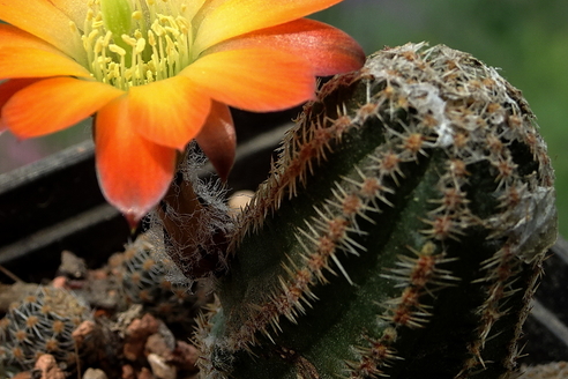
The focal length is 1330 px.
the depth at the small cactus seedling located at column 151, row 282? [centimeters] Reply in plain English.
The small cactus seedling located at column 151, row 282 sits 14.1 cm from the camera.
